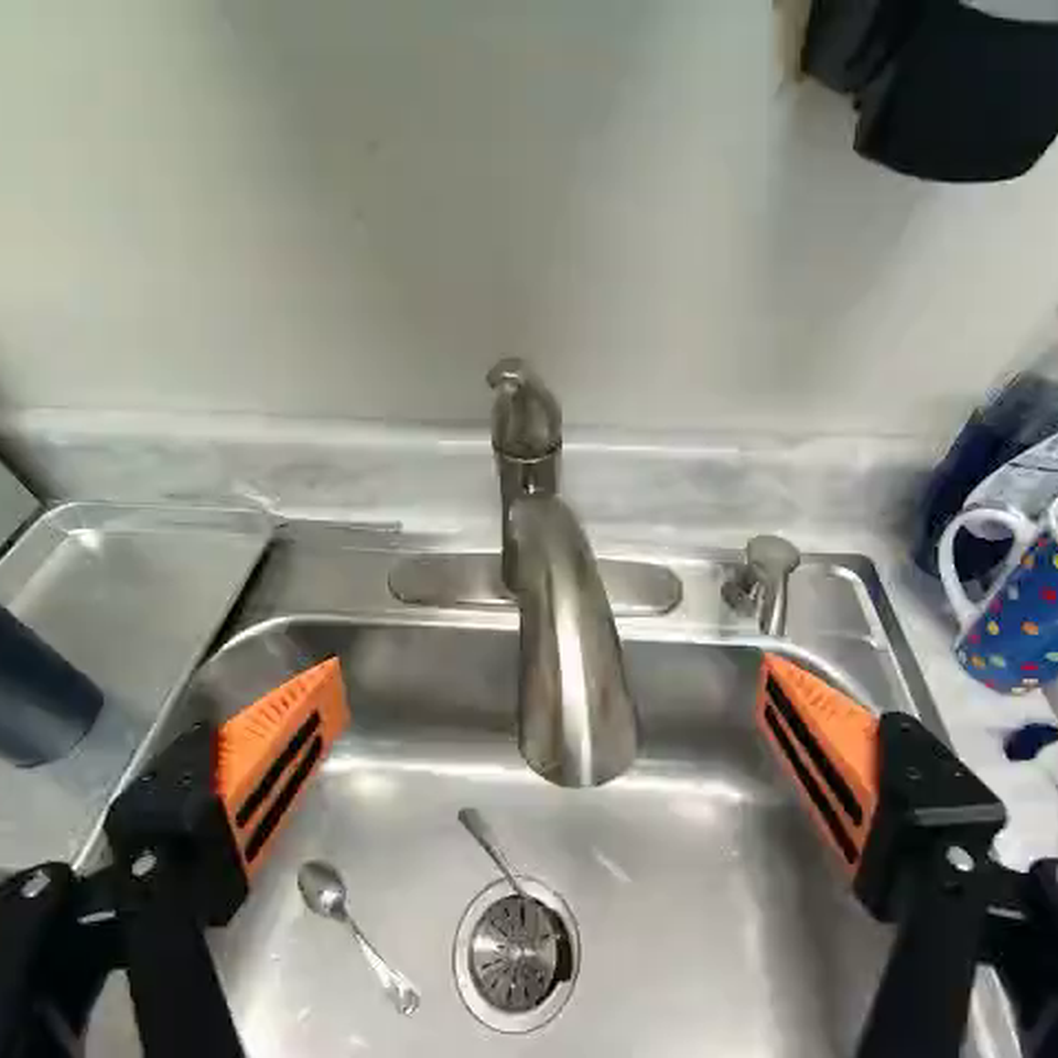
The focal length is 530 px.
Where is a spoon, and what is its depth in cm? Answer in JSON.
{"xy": [362, 937], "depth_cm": 48.1}
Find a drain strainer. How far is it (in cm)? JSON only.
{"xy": [516, 955], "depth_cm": 47.9}
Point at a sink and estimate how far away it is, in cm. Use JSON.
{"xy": [704, 904], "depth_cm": 49.3}
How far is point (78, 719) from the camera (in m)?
0.380
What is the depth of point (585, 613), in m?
0.213
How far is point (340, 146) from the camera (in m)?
0.329
